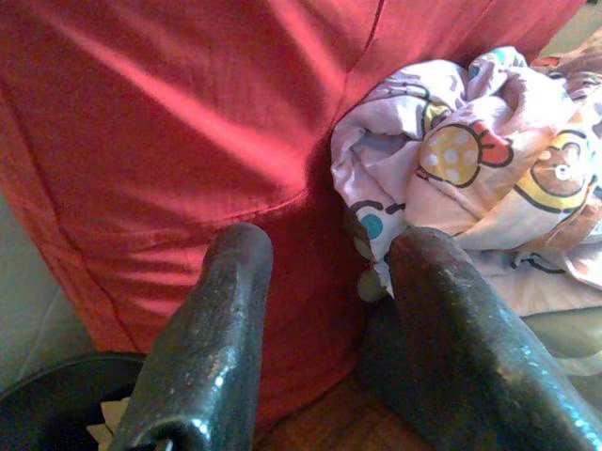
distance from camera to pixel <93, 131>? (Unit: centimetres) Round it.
22 cm
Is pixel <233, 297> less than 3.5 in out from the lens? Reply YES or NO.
YES
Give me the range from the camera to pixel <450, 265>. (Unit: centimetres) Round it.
8 cm
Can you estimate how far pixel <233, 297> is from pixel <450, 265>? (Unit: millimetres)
43 mm
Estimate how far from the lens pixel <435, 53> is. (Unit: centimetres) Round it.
46 cm
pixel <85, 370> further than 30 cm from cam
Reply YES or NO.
YES
